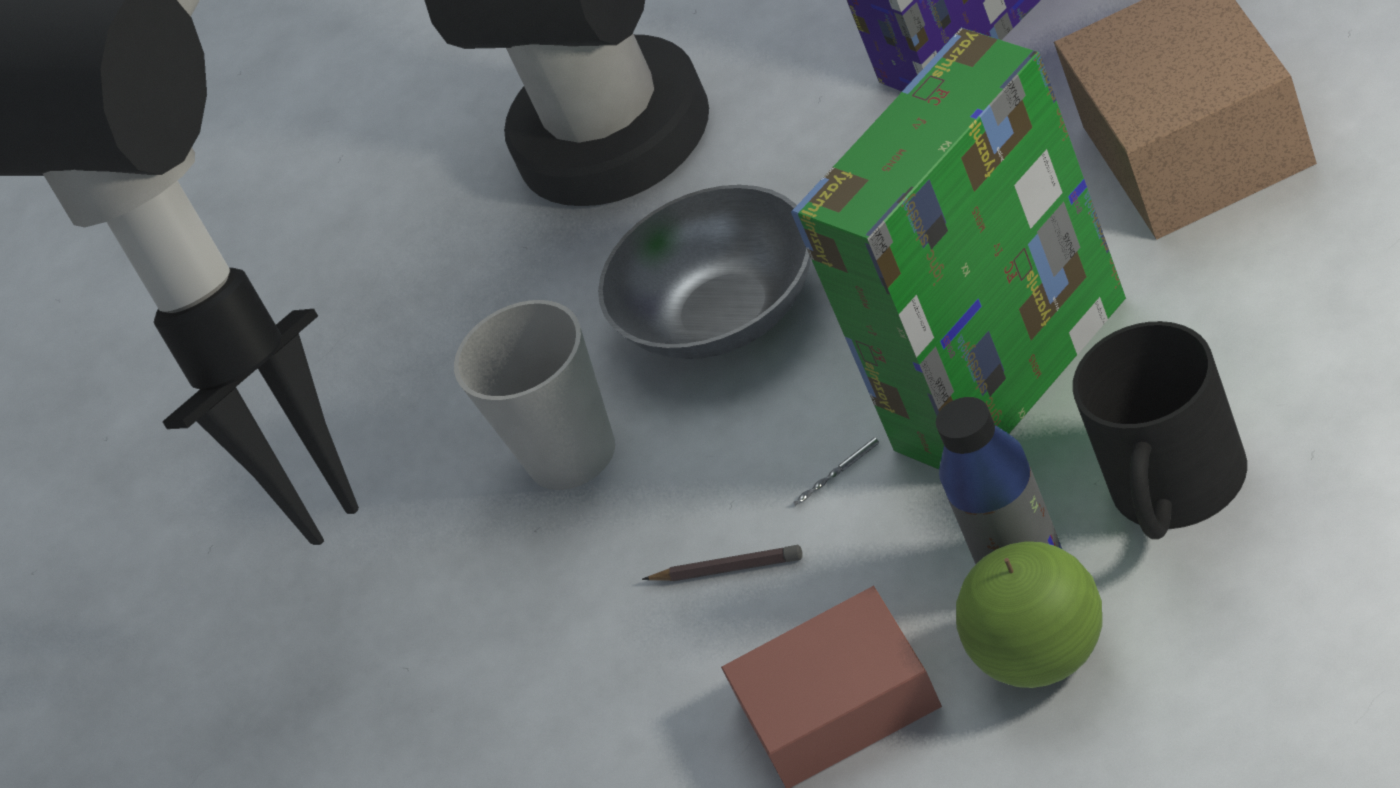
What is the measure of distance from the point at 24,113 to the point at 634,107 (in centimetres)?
52.3

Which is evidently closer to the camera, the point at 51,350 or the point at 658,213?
the point at 658,213

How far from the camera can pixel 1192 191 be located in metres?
2.265

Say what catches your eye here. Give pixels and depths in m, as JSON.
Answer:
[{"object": "box", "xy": [831, 687], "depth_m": 2.078}]

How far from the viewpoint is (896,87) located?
2452 millimetres

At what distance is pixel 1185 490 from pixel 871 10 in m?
0.454

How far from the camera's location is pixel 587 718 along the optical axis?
2.167m

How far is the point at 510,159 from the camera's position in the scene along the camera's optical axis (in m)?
2.535

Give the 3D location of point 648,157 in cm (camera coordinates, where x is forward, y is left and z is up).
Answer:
(244.9, 3.3, 15.4)

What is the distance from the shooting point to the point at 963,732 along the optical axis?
2069 mm

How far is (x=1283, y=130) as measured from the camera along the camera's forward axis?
2.256 metres

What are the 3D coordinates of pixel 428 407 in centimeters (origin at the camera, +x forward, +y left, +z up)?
(239.3, 17.2, -0.9)

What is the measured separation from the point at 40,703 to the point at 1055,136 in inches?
28.22

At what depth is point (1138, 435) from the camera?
206.7 cm

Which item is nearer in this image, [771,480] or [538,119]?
[771,480]

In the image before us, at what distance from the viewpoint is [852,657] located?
208.8 cm

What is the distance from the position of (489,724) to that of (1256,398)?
1.579ft

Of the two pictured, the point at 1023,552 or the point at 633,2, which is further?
the point at 633,2
